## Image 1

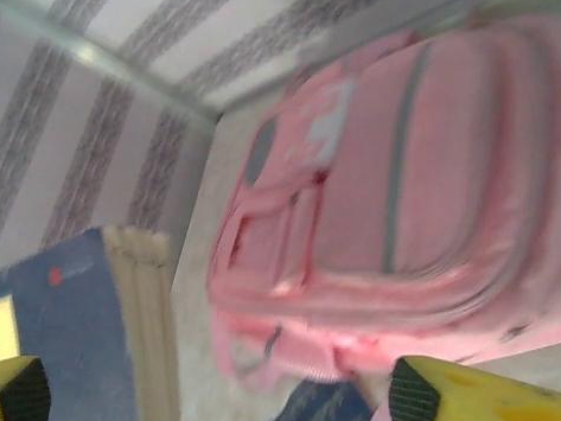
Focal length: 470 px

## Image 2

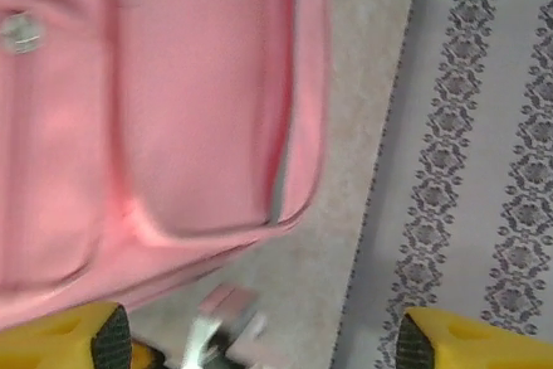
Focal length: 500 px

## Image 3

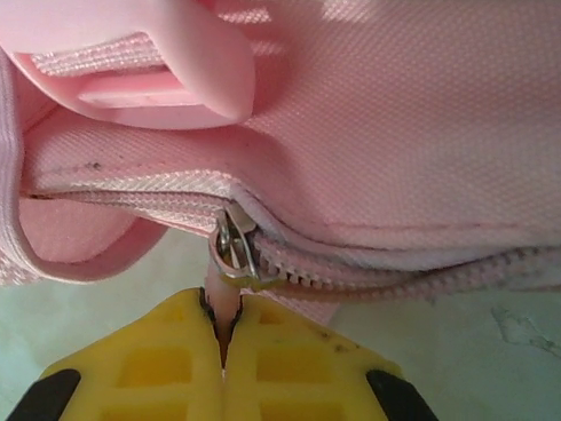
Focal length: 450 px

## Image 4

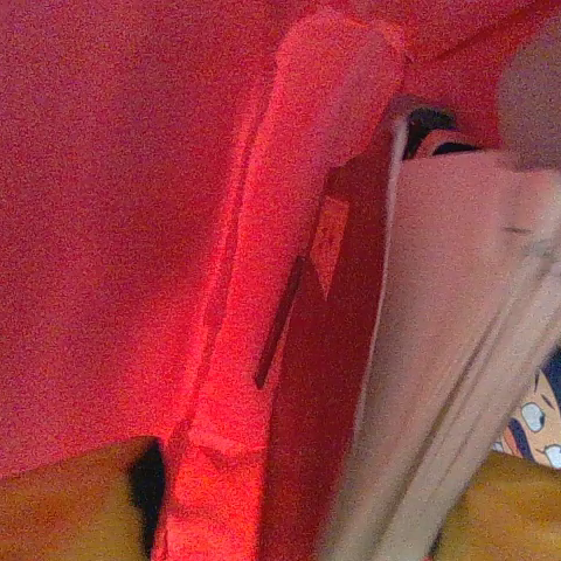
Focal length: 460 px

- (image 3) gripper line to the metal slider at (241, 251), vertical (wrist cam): up by 25 millimetres
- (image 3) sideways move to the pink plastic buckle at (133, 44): left by 13 millimetres
